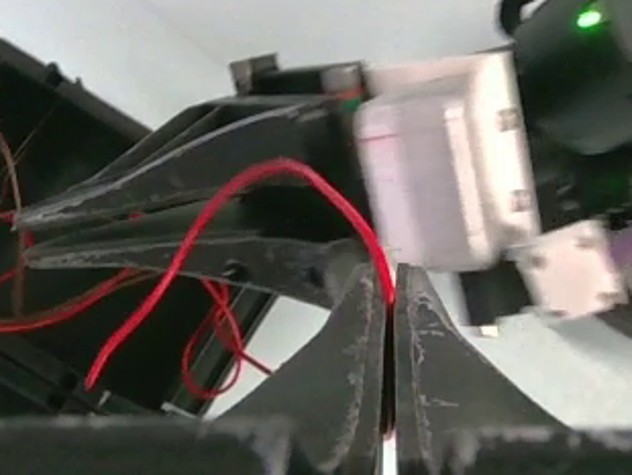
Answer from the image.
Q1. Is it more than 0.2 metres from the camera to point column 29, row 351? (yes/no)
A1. yes

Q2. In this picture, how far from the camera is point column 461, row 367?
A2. It's roughly 9.5 centimetres from the lens.

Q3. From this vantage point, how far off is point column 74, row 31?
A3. About 48.3 centimetres.

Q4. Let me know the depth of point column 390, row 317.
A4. Somewhere near 11.7 centimetres.

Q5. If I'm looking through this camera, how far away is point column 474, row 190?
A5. 17.3 centimetres from the camera.

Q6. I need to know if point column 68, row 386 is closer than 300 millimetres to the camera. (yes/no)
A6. no

